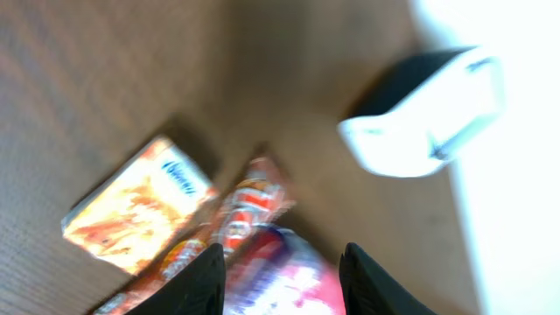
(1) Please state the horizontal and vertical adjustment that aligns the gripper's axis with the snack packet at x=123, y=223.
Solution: Shift 92 mm to the left and 35 mm down.
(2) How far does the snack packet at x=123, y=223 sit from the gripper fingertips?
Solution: Close to 115 mm.
